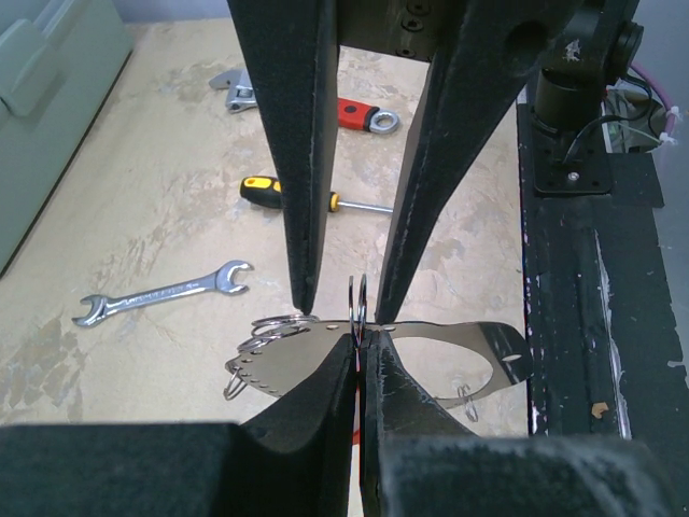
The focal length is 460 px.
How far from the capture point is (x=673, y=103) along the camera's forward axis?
43.9 centimetres

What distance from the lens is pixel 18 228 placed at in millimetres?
523

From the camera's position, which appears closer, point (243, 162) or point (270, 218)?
point (270, 218)

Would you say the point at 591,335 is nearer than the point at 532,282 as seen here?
Yes

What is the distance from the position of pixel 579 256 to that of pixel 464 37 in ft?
1.156

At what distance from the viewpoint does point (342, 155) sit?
1.656ft

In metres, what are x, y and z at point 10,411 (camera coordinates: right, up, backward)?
(-0.287, -0.133, -0.425)

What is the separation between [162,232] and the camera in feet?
1.642

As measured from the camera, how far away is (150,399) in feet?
1.321

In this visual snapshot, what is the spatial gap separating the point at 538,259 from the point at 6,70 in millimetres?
540

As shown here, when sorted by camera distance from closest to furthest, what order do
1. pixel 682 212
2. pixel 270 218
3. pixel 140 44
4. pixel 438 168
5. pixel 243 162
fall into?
pixel 438 168 → pixel 682 212 → pixel 270 218 → pixel 243 162 → pixel 140 44

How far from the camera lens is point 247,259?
0.459 metres

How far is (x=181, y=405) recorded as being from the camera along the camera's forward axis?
39.4 centimetres

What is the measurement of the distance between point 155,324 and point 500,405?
31.1 centimetres

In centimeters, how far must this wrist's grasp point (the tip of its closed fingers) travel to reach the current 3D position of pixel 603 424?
25.7

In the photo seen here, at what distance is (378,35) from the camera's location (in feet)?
0.419

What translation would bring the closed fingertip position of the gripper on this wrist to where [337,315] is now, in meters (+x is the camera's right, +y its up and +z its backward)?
(-0.012, -0.024, -0.258)

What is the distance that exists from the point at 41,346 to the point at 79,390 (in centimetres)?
7.0

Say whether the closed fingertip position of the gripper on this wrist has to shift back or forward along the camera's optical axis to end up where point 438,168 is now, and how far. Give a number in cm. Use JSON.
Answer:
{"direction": "back", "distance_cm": 5.1}

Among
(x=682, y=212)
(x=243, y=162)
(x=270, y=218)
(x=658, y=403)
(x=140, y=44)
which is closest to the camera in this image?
(x=658, y=403)

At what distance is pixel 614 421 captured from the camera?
0.308 m

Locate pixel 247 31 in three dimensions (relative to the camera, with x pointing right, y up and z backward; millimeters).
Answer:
(-17, 41, -85)

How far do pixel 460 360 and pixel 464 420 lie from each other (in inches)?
1.84

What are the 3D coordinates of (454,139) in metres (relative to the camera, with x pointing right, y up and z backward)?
(0.023, 0.024, -0.092)

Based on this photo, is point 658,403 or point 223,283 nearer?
point 658,403

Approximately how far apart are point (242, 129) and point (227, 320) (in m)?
0.246

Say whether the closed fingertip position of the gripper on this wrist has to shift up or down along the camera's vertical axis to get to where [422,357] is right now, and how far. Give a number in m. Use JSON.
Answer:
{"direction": "down", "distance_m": 0.054}
